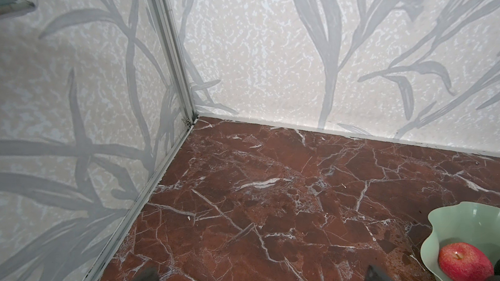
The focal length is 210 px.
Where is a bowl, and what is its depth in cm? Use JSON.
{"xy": [482, 225], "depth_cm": 34.5}
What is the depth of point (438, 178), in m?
0.463
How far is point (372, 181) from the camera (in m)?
0.456
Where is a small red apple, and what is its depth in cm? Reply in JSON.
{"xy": [467, 266], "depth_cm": 29.8}
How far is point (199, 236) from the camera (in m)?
0.375
